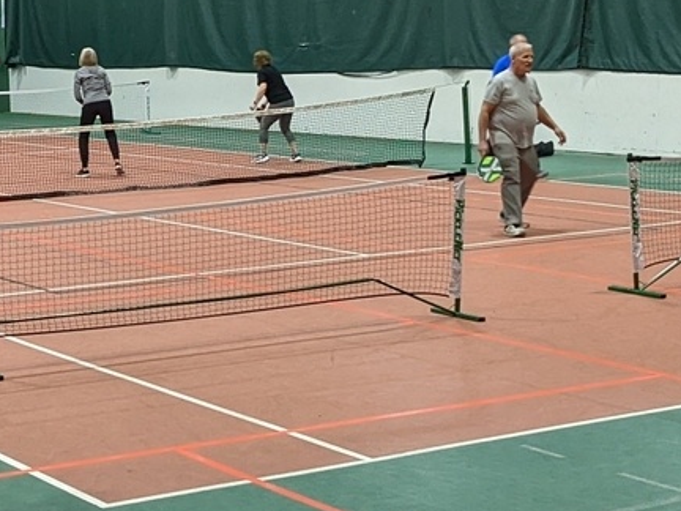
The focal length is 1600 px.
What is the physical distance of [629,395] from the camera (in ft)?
32.5

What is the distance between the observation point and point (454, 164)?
25.4m

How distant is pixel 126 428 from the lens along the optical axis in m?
9.03

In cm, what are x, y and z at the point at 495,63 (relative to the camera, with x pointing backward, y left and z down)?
(-2587, -241, -301)

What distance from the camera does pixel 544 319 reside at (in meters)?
12.3

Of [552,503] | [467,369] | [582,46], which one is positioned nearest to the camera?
[552,503]

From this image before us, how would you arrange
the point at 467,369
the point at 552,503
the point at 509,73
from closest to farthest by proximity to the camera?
the point at 552,503
the point at 467,369
the point at 509,73

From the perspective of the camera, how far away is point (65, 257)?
1545 cm

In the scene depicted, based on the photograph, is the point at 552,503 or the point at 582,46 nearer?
the point at 552,503

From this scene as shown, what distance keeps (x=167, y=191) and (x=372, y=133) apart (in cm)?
949

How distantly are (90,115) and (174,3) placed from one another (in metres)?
12.1

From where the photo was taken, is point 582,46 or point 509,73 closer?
point 509,73

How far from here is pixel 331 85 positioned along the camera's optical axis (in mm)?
31798

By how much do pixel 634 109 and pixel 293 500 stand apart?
763 inches

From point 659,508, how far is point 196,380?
3.54 m

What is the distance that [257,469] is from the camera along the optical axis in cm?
822

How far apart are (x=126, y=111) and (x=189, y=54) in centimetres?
271

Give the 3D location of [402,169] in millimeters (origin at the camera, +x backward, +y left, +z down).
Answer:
(-24258, -907, -1277)

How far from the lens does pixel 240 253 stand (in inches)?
624

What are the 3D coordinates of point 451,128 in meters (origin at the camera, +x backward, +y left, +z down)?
(-28.77, -1.92, -2.23)

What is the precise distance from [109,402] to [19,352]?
1669 millimetres

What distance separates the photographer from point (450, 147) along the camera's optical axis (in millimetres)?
28362

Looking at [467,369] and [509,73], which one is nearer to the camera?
[467,369]
